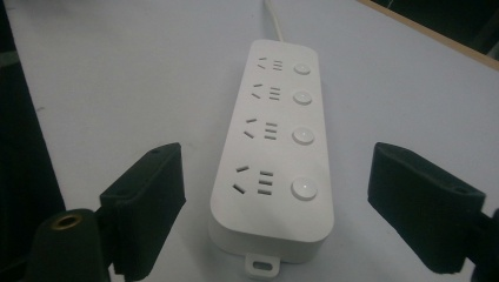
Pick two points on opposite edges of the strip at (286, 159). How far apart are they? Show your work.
True span: about 6.6 cm
Endpoints: (221, 159), (327, 159)
Apparent span = 327 - 221 = 106 px
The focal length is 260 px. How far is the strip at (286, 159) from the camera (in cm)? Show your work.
Distance from the camera = focal length * true span / apparent span = 260 * 6.6 / 106 = 16.2 cm
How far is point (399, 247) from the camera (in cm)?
16.2
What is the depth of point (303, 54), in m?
0.248
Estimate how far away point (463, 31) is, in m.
1.420
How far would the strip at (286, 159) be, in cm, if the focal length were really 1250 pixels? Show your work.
Distance from the camera = focal length * true span / apparent span = 1250 * 6.6 / 106 = 77.8 cm
